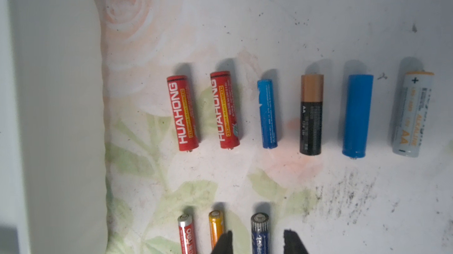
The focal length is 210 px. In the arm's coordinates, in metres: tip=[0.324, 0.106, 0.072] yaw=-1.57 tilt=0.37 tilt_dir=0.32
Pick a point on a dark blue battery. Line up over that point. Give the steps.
Dark blue battery: pixel (260, 251)
Going straight down, the gripper lands at: (261, 182)
Gap right in the image: about 0.000 m
Gap up in the image: about -0.043 m
Image right, in the arm's axes = (cos(yaw), sin(yaw)) = (cos(-1.57), sin(-1.57)) = (0.001, -1.000)
Image up, in the arm's axes = (-sin(yaw), cos(yaw)) = (1.000, 0.001)
Move = gap right * image right + gap up * image up = 0.000 * (0.001, -1.000) + (-0.043) * (1.000, 0.001) = (-0.043, 0.000) m
New position = tip + move = (0.324, 0.106) + (-0.043, 0.000) = (0.281, 0.106) m
Distance to move = sqrt((-0.043)^2 + 0.000^2) = 0.043 m
Already lined up (within 0.02 m)? 0.043 >= 0.02, so no
